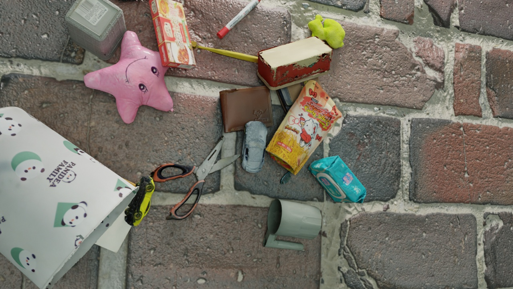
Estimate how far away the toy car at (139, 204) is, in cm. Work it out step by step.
Opposite edges: (150, 177), (130, 225)
Physical span ≈ 10.9 cm
Span in the image = √((150 − 130)² + (225 − 177)²) = 52 px
Focal length ≈ 370 px
Depth = focal length × physical span ÷ span in the image = 370 × 10.9 ÷ 52 = 77.6 cm
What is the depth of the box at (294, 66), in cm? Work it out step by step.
Opposite edges: (257, 73), (332, 50)
Physical span ≈ 18.6 cm
Span in the image = √((332 − 257)² + (73 − 50)²) = 78 px
Depth = focal length × physical span ÷ span in the image = 370 × 18.6 ÷ 78 = 88.2 cm
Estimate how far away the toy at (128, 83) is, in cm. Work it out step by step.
Opposite edges: (83, 77), (172, 110)
Physical span ≈ 20.1 cm
Span in the image = √((172 − 83)² + (110 − 77)²) = 95 px
Depth = focal length × physical span ÷ span in the image = 370 × 20.1 ÷ 95 = 78.3 cm
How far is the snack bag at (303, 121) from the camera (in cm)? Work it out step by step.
Opposite edges: (327, 94), (276, 161)
Physical span ≈ 20.2 cm
Span in the image = √((327 − 276)² + (161 − 94)²) = 84 px
Depth = focal length × physical span ÷ span in the image = 370 × 20.2 ÷ 84 = 89.0 cm
